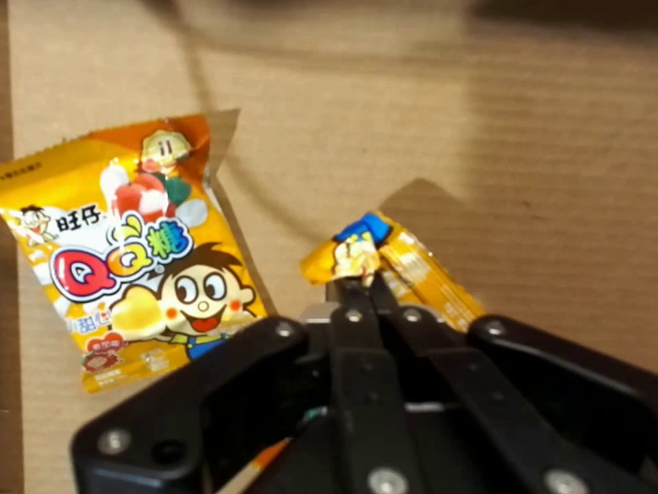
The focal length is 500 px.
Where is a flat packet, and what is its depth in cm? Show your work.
Pixel: (127, 254)
Opposite edges: (41, 283), (222, 219)
Size in the image = √((222 - 41)² + (283 - 219)²) = 192 px
Physical size ≈ 7.7 cm
Depth = focal length × physical size / size in the image = 500 × 7.7 / 192 = 20.1 cm
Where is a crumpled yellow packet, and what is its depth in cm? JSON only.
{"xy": [401, 257], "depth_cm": 16.2}
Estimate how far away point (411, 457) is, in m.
0.073
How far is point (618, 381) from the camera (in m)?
0.101
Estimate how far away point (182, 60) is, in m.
0.209
